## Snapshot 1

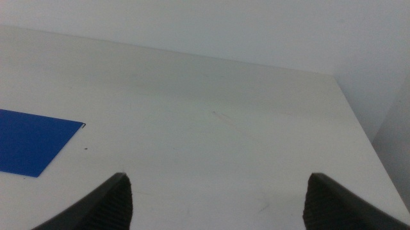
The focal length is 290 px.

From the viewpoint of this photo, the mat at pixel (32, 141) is 0.343 m away.
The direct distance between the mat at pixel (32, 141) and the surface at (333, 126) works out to 0.415 m.
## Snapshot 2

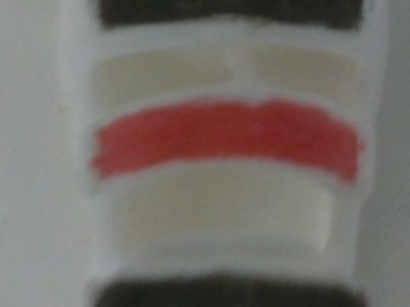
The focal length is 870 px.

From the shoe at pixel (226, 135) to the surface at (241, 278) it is 0.019 m.
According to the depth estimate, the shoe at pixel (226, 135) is 0.115 m from the camera.
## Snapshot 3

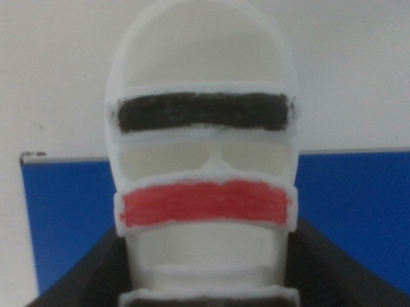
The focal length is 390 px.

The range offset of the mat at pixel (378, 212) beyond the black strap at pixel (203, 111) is 0.079 m.
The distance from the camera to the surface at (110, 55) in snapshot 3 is 0.156 m.
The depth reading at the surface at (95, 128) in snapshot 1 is 0.376 m.
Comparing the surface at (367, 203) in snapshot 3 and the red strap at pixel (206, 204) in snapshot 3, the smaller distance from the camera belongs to the red strap at pixel (206, 204) in snapshot 3.
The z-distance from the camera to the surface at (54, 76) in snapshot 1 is 0.489 m.
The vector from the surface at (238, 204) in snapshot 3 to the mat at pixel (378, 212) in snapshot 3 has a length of 0.104 m.
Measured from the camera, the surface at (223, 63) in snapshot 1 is 0.616 m away.
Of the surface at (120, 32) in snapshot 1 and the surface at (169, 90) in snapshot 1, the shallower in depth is the surface at (169, 90) in snapshot 1.
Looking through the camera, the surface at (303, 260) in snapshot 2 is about 0.115 m away.
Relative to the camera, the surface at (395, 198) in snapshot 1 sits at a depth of 0.329 m.
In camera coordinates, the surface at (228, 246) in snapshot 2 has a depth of 0.113 m.
